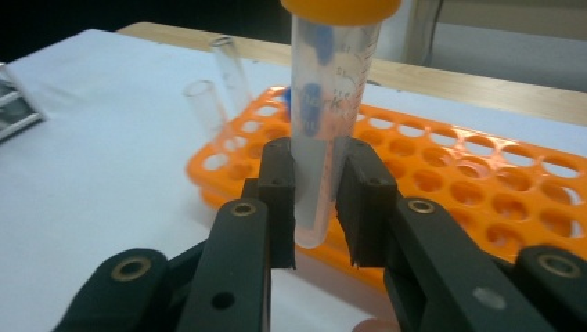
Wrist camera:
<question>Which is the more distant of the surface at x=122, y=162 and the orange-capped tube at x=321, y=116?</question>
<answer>The surface at x=122, y=162 is the more distant one.</answer>
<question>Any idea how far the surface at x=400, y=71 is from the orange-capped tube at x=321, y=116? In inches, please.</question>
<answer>approx 15.2in</answer>
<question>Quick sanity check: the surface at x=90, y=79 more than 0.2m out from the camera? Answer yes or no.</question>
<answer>yes</answer>
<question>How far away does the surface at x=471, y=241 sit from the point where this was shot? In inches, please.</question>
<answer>Depth: 2.4in.</answer>
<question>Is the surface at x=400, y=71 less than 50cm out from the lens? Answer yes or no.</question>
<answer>yes</answer>
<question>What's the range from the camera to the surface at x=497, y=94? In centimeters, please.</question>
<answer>Looks like 35.0cm.</answer>
